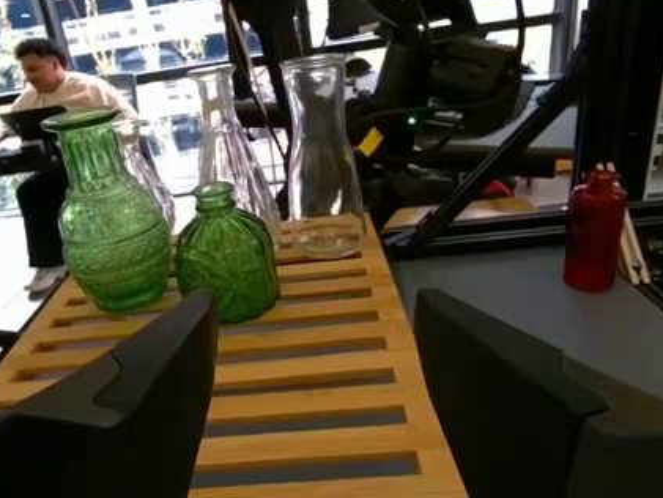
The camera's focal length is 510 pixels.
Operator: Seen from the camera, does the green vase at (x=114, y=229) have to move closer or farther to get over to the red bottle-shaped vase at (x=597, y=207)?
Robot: farther
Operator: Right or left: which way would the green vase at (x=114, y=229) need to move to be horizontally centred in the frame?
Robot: right
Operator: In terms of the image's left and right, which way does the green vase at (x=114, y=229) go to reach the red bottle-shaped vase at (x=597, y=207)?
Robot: right
